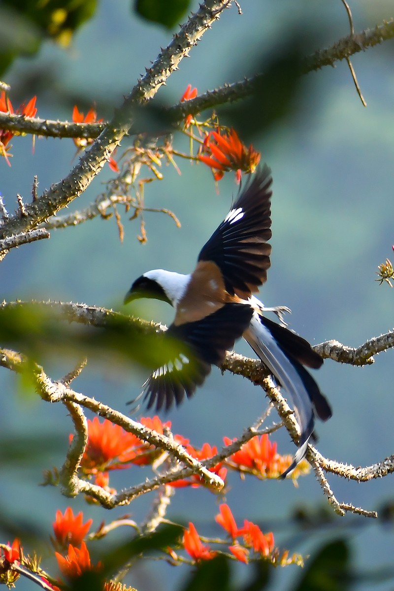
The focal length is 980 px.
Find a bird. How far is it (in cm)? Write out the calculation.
Position in the image: (230, 315)
Opposite edges: (242, 185), (282, 476)
Size in the image = √((282 − 242)² + (476 − 185)²) = 294 px
True size ≈ 44.0 cm
Depth = focal length × true size ÷ size in the image = 980 × 44.0 ÷ 294 = 146.7 cm
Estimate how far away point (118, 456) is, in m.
1.385
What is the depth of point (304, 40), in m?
0.611
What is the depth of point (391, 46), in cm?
61.9
